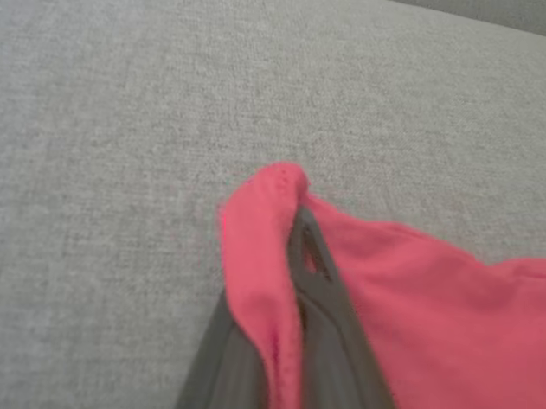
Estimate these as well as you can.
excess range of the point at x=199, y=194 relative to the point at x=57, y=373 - 1.2 inches
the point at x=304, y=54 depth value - 6.6 inches
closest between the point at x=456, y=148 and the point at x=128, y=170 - the point at x=128, y=170
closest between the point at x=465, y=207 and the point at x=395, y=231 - the point at x=395, y=231
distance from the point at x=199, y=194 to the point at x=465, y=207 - 3.4 inches
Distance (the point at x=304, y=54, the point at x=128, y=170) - 3.5 inches
